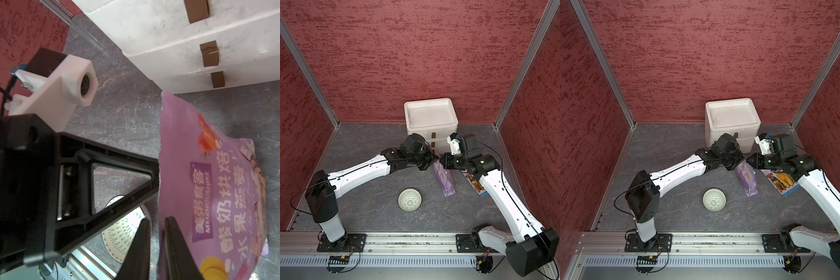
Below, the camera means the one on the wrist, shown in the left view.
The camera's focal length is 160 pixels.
The depth of the pouch @ (213, 193) is 0.119 m.
Of the pair the surface at (245, 97) and the surface at (151, 259), the one farther out is the surface at (151, 259).
The depth of the surface at (108, 74) is 0.506 m.
In this image, the depth of the surface at (110, 191) is roughly 0.429 m.
